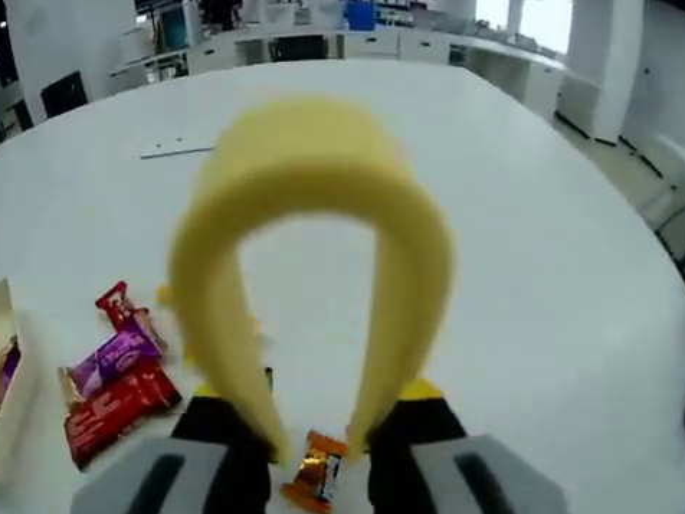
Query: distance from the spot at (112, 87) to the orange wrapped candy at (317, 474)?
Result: 3.14 meters.
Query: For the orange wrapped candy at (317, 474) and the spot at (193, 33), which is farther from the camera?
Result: The spot at (193, 33).
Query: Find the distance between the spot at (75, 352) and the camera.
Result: 0.15 meters.
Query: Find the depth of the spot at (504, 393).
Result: 0.15 meters.
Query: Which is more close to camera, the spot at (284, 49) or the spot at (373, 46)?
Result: The spot at (373, 46).
